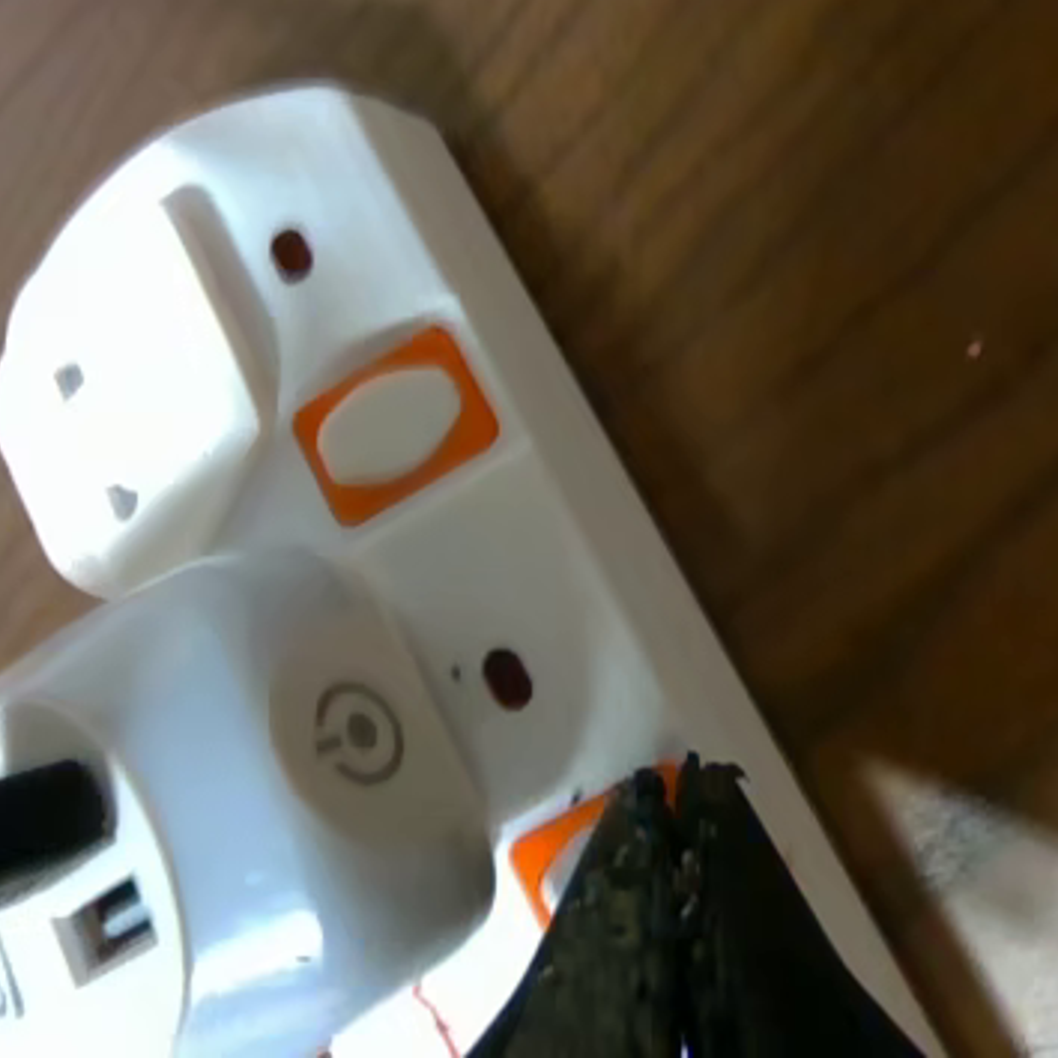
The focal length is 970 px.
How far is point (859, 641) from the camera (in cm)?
10.9
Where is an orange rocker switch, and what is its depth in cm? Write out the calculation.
Location: (401, 419)
Endpoints: (314, 477), (473, 377)
Span in the image = √((473 − 314)² + (477 − 377)²) = 188 px
Real span ≈ 2.2 cm
Depth = focal length × real span / span in the image = 970 × 2.2 / 188 = 11.4 cm
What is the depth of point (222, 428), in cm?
11.3
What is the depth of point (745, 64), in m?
0.109
